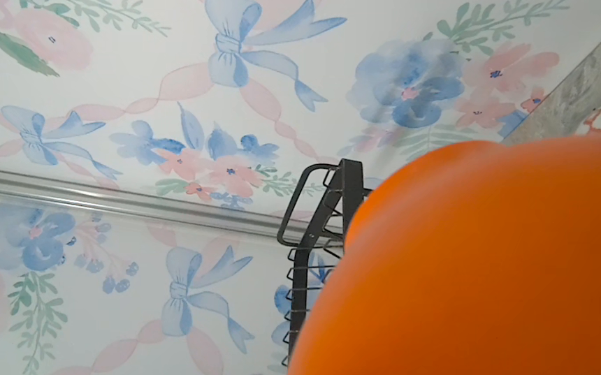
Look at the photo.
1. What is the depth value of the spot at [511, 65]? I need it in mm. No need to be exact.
534 millimetres
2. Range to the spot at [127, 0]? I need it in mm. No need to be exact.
495 millimetres
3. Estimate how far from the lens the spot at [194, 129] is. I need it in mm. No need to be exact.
681 millimetres
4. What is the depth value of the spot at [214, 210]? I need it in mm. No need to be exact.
865 millimetres
